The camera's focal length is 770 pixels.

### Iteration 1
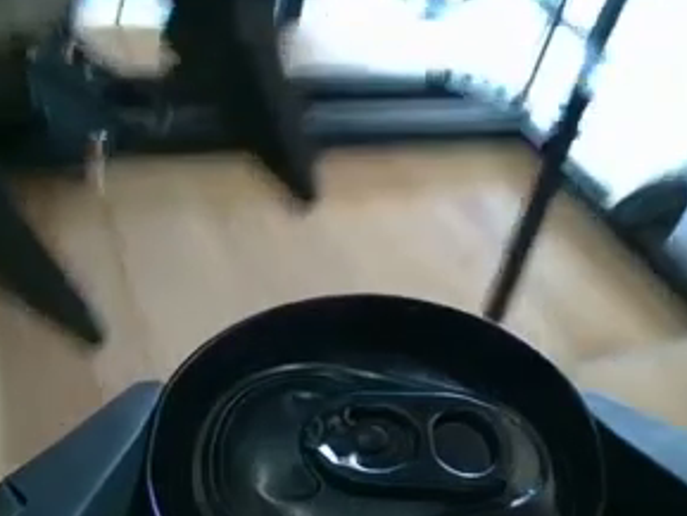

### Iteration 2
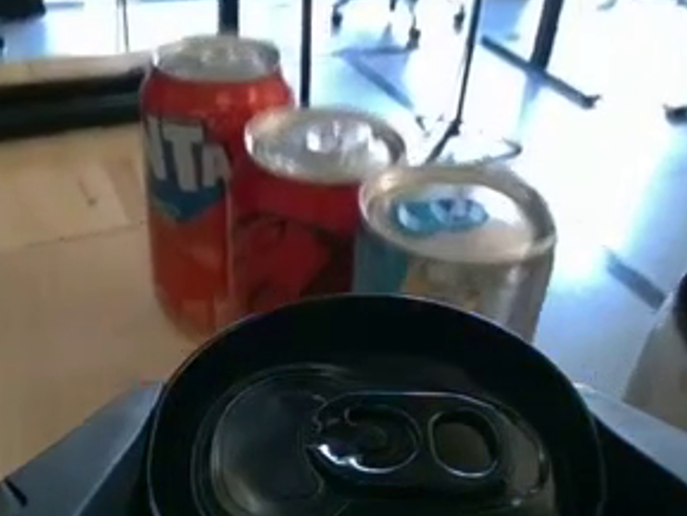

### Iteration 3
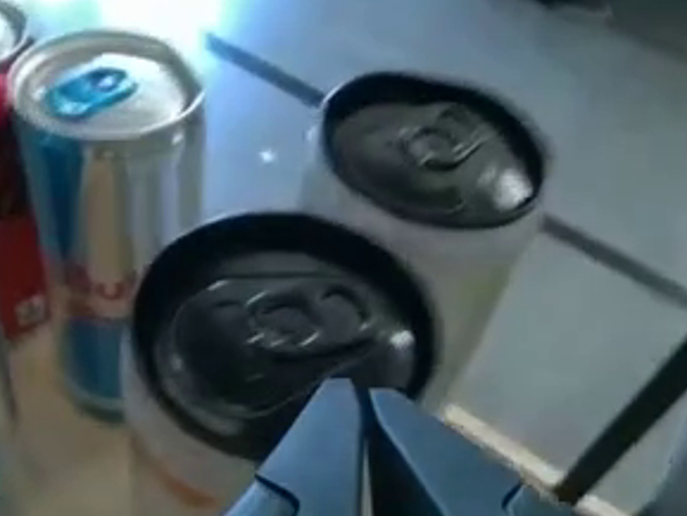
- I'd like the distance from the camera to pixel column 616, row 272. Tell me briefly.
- Around 176.5 cm.
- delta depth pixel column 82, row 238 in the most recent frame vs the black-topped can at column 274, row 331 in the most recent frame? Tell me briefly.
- It's 6.4 cm farther away.
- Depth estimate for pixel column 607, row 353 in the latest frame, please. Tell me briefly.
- 159.1 cm, roughly.
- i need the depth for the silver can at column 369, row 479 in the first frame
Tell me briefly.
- I'd say 8.3 cm.
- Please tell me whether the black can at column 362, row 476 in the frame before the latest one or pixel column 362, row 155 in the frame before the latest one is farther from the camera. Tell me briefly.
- That would be pixel column 362, row 155 in the frame before the latest one.
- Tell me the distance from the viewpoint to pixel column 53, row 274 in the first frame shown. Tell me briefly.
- It's roughly 16.6 cm from the lens.
